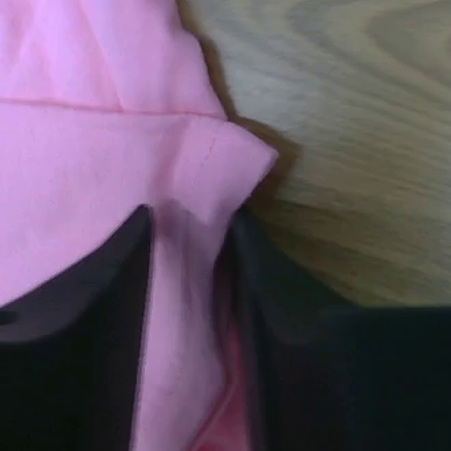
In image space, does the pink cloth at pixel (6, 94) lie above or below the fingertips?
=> Above.
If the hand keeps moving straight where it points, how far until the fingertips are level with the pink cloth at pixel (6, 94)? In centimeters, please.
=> 4.3cm.
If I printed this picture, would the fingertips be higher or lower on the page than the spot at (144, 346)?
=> Higher.
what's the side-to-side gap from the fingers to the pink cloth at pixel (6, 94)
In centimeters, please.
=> 6.0cm left.
